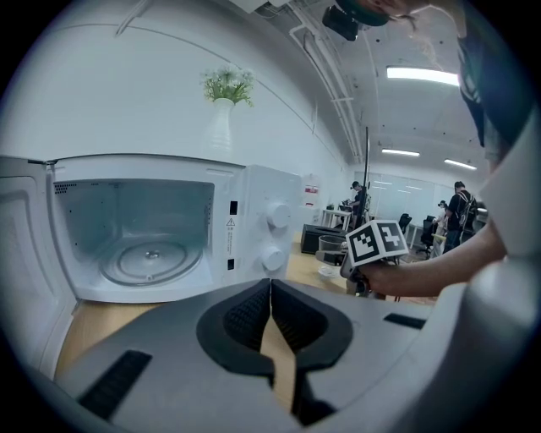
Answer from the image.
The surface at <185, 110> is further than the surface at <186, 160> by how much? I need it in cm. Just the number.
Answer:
46.8
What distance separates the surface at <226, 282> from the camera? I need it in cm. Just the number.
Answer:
22.2
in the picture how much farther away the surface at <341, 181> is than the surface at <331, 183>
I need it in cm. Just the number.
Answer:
68.7
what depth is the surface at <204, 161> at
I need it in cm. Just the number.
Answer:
16.2
